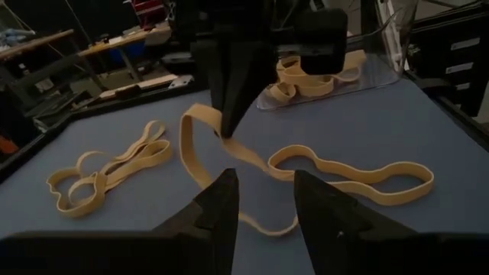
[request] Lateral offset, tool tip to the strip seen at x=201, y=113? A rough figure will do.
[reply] 5 cm left to line up with the strip seen at x=201, y=113.
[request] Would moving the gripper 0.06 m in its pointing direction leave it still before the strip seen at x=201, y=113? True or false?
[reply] True
